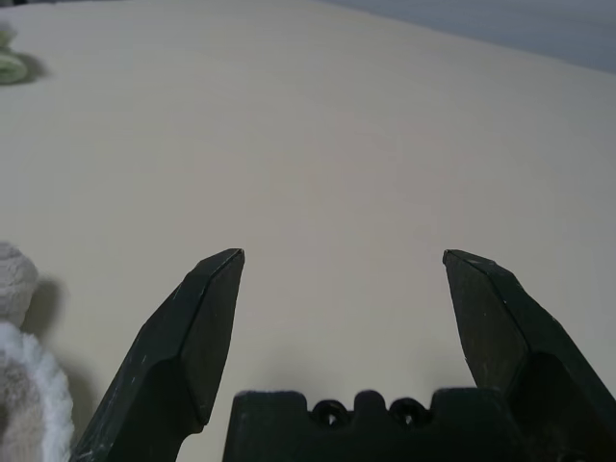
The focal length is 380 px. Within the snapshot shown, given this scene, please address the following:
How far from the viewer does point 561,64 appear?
2.503ft

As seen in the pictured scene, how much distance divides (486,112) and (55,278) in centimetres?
52.6

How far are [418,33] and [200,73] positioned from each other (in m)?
0.580

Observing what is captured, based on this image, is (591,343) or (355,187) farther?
(355,187)

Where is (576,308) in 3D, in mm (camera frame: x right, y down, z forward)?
(177, 50, 243)

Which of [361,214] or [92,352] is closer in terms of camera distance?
[92,352]

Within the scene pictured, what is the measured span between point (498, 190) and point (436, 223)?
0.101m

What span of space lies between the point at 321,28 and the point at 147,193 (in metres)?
0.644

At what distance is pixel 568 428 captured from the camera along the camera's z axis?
0.071 m

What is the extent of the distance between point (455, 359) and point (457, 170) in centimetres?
22.1

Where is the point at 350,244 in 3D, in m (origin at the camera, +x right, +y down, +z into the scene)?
(0.033, 0.009, 0.262)

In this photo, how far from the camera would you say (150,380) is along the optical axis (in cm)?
7.3

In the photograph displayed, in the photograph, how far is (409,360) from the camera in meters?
0.197

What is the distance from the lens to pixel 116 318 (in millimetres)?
193

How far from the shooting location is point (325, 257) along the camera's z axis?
0.817 ft

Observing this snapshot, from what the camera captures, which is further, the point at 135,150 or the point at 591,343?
the point at 135,150

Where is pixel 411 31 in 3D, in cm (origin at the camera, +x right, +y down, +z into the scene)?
(24.2, -44.8, 83.7)

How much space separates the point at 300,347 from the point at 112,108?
0.319m

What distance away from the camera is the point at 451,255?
0.119 m

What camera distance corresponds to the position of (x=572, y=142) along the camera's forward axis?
1.520ft

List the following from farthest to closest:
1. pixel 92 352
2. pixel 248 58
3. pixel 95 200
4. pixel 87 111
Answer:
1. pixel 248 58
2. pixel 87 111
3. pixel 95 200
4. pixel 92 352

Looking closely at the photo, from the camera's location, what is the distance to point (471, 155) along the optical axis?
0.399m

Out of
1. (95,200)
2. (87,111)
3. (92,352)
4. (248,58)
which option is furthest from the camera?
(248,58)
